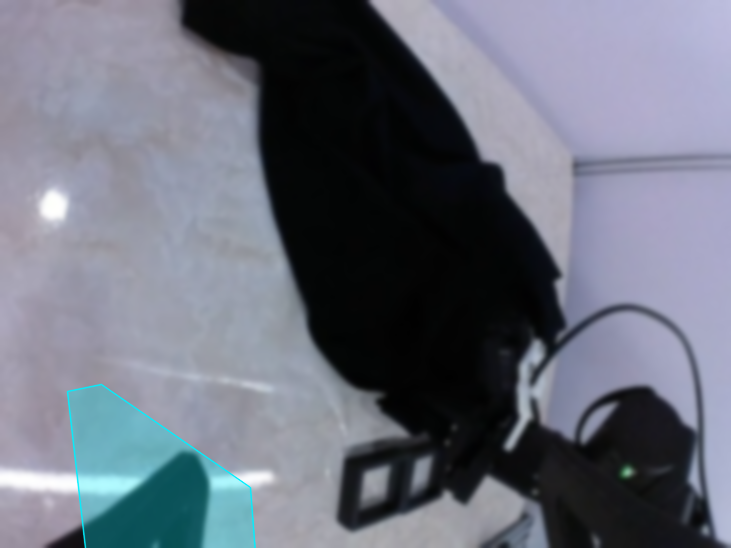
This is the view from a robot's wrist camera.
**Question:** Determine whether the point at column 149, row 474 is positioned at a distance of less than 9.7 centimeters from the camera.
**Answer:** no

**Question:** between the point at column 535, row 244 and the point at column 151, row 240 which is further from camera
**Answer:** the point at column 535, row 244

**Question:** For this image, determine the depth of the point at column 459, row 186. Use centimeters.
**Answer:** roughly 36.5 centimeters

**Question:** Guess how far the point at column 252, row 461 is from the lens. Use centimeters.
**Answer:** roughly 26.2 centimeters

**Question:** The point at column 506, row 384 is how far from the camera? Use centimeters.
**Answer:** roughly 24.4 centimeters

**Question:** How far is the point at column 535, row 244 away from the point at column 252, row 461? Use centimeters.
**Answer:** roughly 39.9 centimeters

